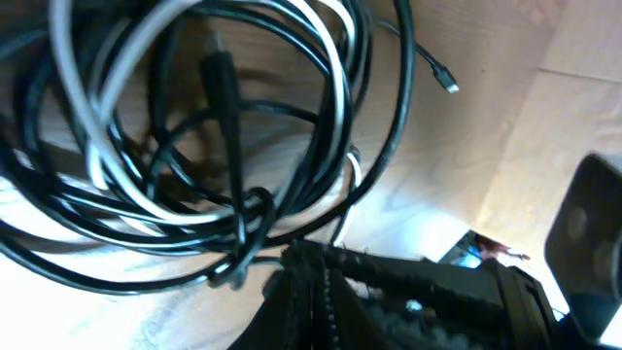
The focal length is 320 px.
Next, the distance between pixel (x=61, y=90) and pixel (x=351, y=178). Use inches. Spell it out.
seven inches

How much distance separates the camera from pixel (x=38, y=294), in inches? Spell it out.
four inches

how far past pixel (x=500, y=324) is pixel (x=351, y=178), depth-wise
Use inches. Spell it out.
five inches

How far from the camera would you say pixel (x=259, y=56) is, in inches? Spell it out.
five inches

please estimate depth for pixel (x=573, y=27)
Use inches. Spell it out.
twenty-five inches

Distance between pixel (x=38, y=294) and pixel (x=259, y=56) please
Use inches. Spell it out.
five inches

